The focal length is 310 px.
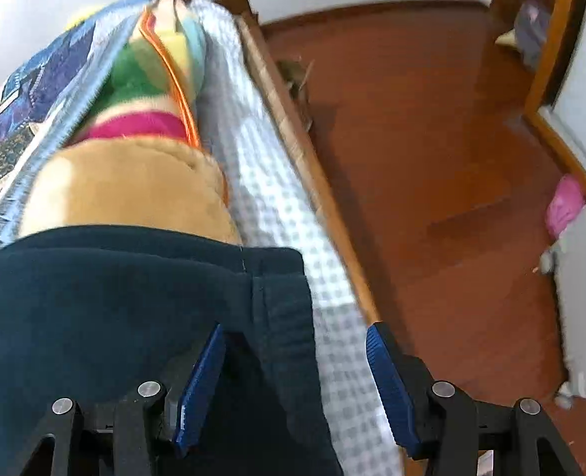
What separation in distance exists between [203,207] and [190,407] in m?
0.121

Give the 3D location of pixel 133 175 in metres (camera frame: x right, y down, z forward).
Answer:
(-0.086, -0.035, 0.149)

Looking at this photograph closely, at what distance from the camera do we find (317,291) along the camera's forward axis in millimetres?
231

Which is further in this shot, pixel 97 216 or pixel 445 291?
pixel 445 291

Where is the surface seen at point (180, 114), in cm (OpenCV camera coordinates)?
(-8.9, -10.0, 22.3)

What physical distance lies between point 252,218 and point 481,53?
142.3 cm

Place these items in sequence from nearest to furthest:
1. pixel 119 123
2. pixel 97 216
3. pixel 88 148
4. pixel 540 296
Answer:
pixel 97 216
pixel 88 148
pixel 119 123
pixel 540 296

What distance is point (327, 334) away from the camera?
0.212 m

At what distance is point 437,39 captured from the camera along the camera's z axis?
1102 millimetres

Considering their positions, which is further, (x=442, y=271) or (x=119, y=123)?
(x=442, y=271)

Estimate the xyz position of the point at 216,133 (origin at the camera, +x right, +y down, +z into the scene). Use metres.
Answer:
(-0.078, -0.108, 0.300)

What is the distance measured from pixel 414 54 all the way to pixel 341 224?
3.863 feet

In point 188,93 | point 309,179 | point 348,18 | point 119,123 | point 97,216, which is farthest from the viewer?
point 348,18

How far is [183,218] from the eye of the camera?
0.155 meters

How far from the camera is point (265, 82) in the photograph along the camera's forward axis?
41.5 cm

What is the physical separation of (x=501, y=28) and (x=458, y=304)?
161.3 centimetres

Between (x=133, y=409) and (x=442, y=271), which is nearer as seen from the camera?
(x=133, y=409)

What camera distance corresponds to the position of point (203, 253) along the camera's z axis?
0.135 m

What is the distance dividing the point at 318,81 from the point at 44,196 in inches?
43.49

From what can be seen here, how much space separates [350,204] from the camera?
0.792 meters

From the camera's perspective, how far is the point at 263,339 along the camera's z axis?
12.3 cm

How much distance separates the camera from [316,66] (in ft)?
3.613

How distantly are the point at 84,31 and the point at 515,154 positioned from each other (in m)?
1.171
